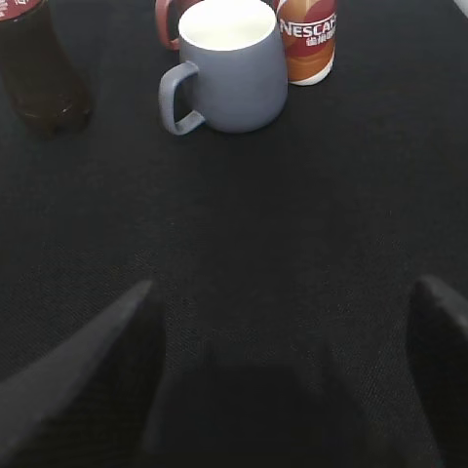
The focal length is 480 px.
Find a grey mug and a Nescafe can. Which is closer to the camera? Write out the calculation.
Grey mug: pixel (230, 68), depth: about 32.0 cm
Nescafe can: pixel (307, 40), depth: about 36.4 cm
Comparison: 32.0 < 36.4
Closer to the camera: grey mug
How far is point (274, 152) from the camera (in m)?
0.345
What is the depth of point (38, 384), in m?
0.072
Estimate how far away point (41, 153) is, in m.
0.356
